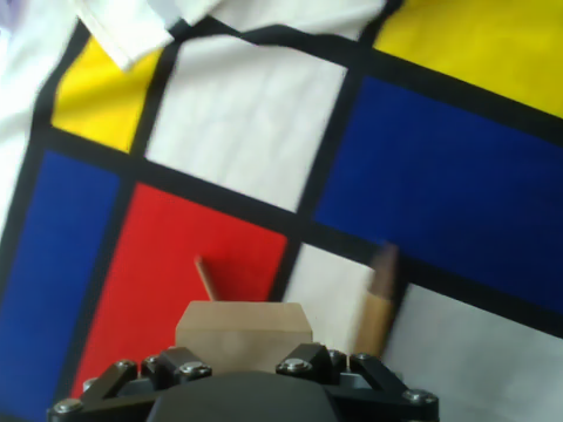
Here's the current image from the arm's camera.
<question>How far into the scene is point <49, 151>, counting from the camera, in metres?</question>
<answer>It's about 0.550 m away.</answer>
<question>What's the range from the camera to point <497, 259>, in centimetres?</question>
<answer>Its depth is about 56.5 cm.</answer>
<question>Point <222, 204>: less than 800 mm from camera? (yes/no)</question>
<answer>Yes</answer>
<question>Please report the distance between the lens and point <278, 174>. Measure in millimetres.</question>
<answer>The depth is 554 mm.</answer>
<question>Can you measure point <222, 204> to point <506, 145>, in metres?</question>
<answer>0.295 m or so.</answer>
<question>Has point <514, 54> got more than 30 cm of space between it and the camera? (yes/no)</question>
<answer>Yes</answer>
